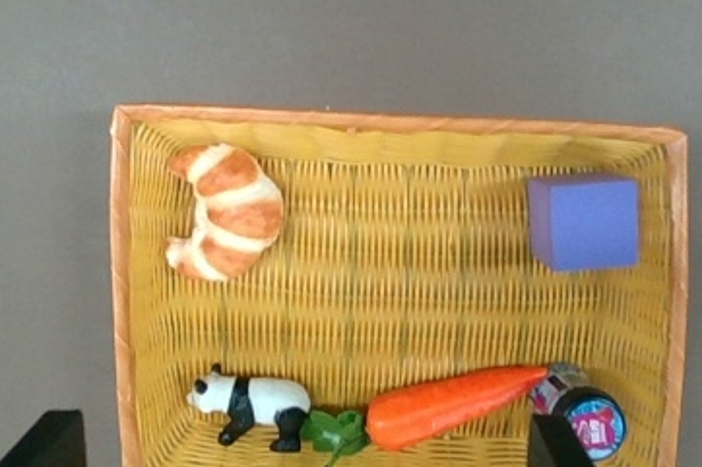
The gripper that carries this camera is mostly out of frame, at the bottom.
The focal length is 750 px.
- forward fingertip travel left to the basket near (400, 278): 42 centimeters
- L/R offset from the jaws to the basket near (400, 278): 5 centimeters to the right
- the croissant toy near (237, 223) distance along gripper axis: 36 centimeters
